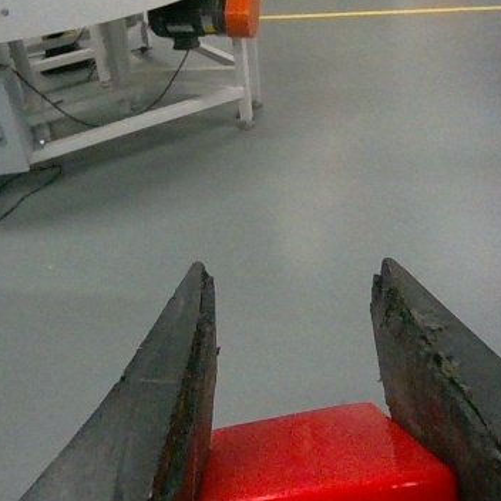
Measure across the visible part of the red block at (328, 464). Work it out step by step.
Real size ≈ 3.1 cm
Opposite edges: (208, 464), (444, 464)
Size in pixels = 444 - 208 = 236 px
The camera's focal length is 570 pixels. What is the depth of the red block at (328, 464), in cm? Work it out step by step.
Distance from the camera = focal length · real size / size in pixels = 570 · 3.1 / 236 = 7.5 cm
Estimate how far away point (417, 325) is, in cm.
7.8
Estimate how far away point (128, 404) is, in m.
0.067
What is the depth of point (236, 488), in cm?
7.2
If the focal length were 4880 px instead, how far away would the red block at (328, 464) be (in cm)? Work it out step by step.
Distance from the camera = focal length · real size / size in pixels = 4880 · 3.1 / 236 = 64.1 cm
